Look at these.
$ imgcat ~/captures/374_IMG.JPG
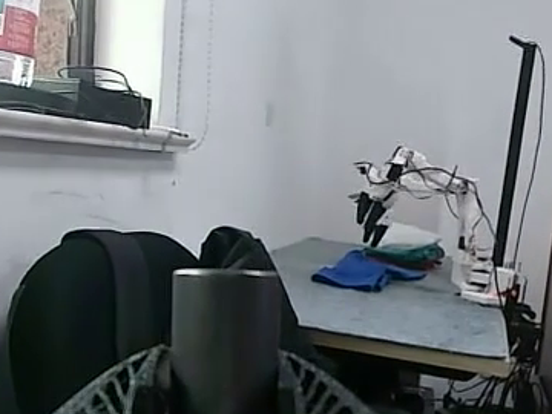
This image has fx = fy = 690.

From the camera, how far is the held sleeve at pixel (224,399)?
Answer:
Approx. 0.4 feet.
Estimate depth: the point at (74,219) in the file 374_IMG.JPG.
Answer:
Approx. 3.3 feet.
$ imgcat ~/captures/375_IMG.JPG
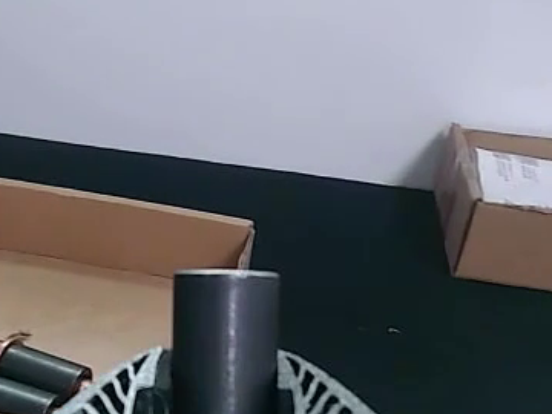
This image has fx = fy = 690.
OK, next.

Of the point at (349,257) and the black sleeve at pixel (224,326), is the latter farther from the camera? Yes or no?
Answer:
No.
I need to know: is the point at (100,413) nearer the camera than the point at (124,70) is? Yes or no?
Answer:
Yes.
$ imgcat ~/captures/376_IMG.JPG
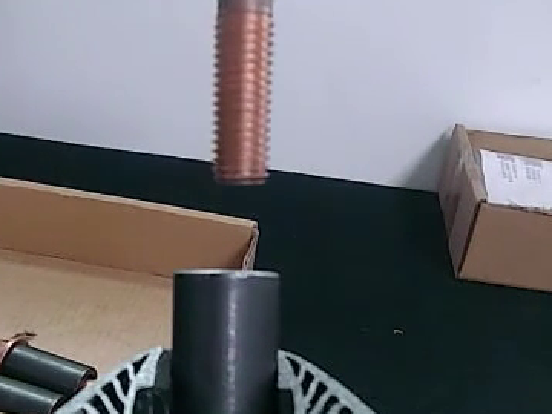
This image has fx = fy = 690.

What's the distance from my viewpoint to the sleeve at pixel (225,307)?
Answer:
Approx. 0.4 feet.
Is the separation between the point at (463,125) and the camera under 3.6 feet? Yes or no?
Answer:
Yes.
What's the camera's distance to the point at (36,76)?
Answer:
Approx. 1.6 feet.
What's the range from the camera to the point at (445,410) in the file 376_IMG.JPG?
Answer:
Approx. 1.0 feet.
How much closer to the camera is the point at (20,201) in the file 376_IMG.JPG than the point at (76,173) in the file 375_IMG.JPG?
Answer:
0.4 feet.
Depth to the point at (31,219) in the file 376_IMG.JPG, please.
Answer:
Approx. 1.2 feet.
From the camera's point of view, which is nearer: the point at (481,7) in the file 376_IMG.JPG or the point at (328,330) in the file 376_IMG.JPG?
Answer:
The point at (328,330) in the file 376_IMG.JPG.
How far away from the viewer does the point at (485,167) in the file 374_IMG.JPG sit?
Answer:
Approx. 6.1 feet.
